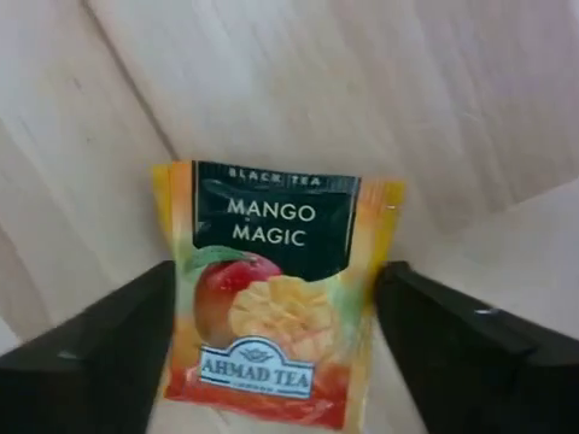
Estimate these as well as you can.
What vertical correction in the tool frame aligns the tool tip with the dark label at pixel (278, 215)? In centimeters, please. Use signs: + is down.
-2.6
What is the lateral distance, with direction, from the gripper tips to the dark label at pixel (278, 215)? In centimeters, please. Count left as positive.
+0.4
